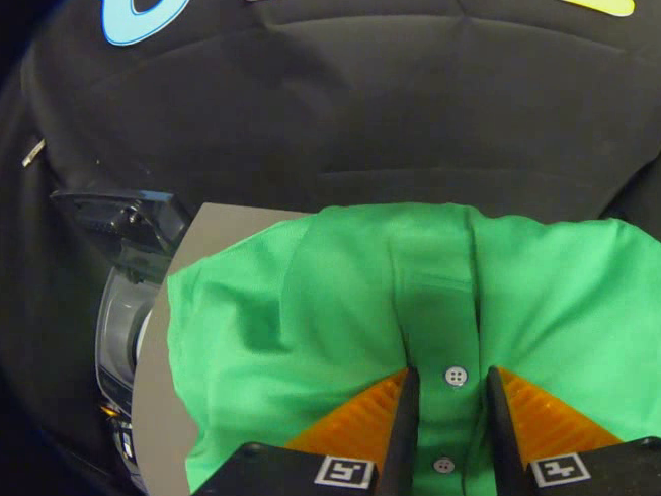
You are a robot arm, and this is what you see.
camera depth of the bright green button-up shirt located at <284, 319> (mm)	155
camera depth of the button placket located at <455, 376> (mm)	123
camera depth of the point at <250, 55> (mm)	488
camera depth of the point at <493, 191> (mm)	655
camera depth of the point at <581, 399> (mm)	95
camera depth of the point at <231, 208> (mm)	248
